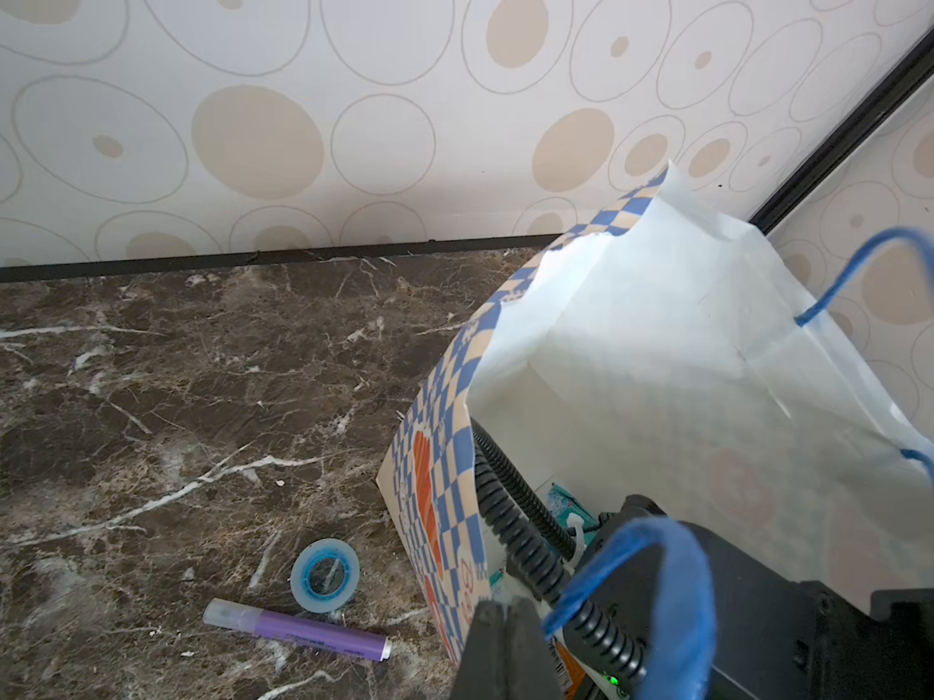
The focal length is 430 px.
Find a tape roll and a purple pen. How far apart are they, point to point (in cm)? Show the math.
Tape roll: pixel (302, 580), depth ≈ 32.0 cm
Purple pen: pixel (307, 639), depth ≈ 31.0 cm
Gap in the image plane ≈ 3.7 cm
Depth gap = 32.0 − 31.0 = 1.0 cm
Total distance = √(gap in the image plane² + depth gap²) = √(3.7² + 1.0²) = 3.8 cm
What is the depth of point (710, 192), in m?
0.661
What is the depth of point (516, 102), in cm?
43.5
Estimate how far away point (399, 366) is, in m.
0.435
